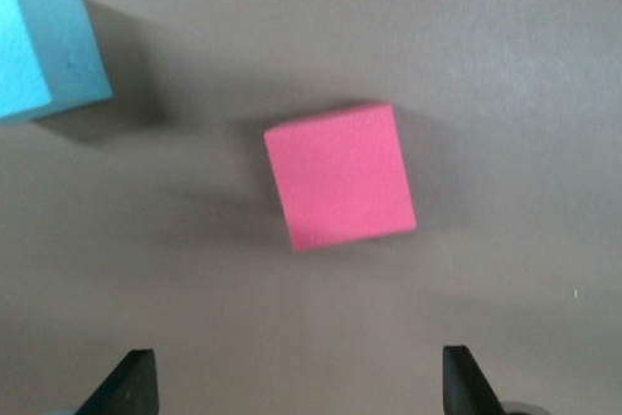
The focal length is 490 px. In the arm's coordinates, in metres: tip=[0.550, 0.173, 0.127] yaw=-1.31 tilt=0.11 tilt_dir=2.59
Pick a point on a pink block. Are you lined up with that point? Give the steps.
Pink block: pixel (336, 162)
Going straight down, the gripper lands at: (329, 234)
Error right in the picture ≈ 0.009 m
Error up in the picture ≈ 0.053 m
Picture right, in the arm's axes = (cos(yaw), sin(yaw)) = (cos(-1.31), sin(-1.31)) = (0.258, -0.966)
Picture up, in the arm's axes = (-sin(yaw), cos(yaw)) = (0.966, 0.258)
Move = error right × picture right + error up × picture up = 0.009 × (0.258, -0.966) + 0.053 × (0.966, 0.258) = (0.054, 0.005) m
Goal = tip + move = (0.550, 0.173) + (0.054, 0.005) = (0.604, 0.178) m
Distance to move = √(0.054² + 0.005²) = 0.054 m
Lined up (within 0.02 m)? 0.054 ≥ 0.02, so no
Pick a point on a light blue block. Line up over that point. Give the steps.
Light blue block: pixel (11, 48)
Going straight down, the gripper lands at: (329, 234)
Error right in the picture ≈ -0.141 m
Error up in the picture ≈ 0.107 m
Picture right, in the arm's axes = (cos(yaw), sin(yaw)) = (cos(-1.31), sin(-1.31)) = (0.258, -0.966)
Picture up, in the arm's axes = (-sin(yaw), cos(yaw)) = (0.966, 0.258)
Move = error right × picture right + error up × picture up = -0.141 × (0.258, -0.966) + 0.107 × (0.966, 0.258) = (0.067, 0.164) m
Goal = tip + move = (0.550, 0.173) + (0.067, 0.164) = (0.617, 0.337) m
Distance to move = √(0.067² + 0.164²) = 0.177 m
Lined up before moving (within 0.02 m)? 0.177 ≥ 0.02, so no
